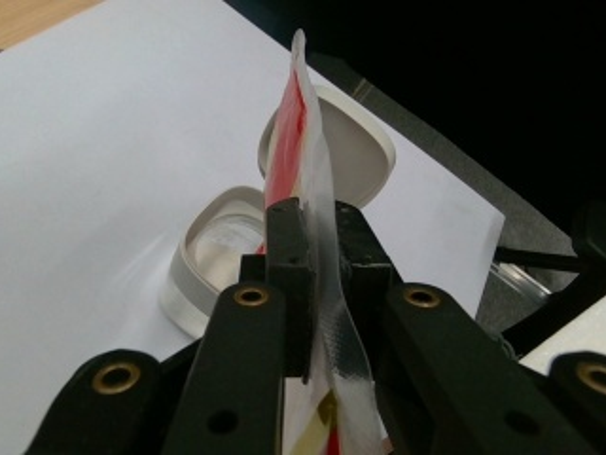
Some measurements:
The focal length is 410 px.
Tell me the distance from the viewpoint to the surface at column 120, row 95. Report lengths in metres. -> I'd say 0.37 m.
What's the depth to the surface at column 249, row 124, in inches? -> 16 in from the camera.
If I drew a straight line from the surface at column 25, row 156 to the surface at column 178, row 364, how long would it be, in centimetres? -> The distance is about 32 cm.
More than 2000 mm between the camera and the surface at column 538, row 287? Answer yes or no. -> no
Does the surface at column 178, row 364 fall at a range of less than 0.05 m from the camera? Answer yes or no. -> no
